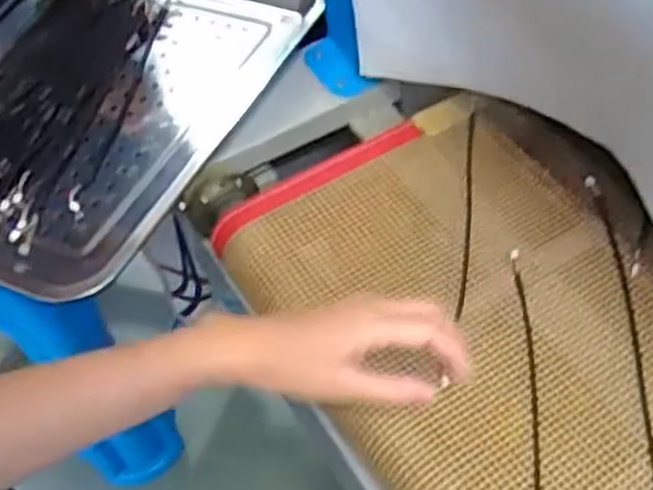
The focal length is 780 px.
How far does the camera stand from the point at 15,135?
0.678 meters

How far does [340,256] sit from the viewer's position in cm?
62.6

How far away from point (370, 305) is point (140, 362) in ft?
0.424

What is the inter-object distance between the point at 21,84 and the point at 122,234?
0.637 ft

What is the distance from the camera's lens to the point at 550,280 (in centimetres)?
56.4

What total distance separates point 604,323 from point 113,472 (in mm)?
797

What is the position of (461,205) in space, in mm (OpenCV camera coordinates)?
(110, -32, 635)

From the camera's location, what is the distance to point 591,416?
0.496 m

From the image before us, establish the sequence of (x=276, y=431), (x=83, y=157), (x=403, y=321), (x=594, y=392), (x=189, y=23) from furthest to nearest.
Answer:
(x=276, y=431) > (x=189, y=23) > (x=83, y=157) > (x=594, y=392) > (x=403, y=321)

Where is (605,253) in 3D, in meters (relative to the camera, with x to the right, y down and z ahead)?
(0.209, 0.006, 0.573)

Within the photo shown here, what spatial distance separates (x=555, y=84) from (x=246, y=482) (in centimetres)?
80.0

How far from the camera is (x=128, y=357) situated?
1.428 ft

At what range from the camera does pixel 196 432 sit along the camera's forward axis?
1181 mm

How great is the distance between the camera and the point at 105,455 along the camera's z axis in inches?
43.48

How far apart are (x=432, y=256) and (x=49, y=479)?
0.774m

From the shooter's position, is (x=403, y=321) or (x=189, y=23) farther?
(x=189, y=23)

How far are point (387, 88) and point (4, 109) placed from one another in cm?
32.1

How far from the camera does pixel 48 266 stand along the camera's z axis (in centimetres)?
60.6

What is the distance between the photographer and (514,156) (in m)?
0.643

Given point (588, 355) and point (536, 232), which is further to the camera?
point (536, 232)

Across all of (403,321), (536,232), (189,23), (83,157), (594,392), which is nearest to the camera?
(403,321)

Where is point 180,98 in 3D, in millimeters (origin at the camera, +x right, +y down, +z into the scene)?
(-129, -130, 722)

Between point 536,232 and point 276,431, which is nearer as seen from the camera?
point 536,232
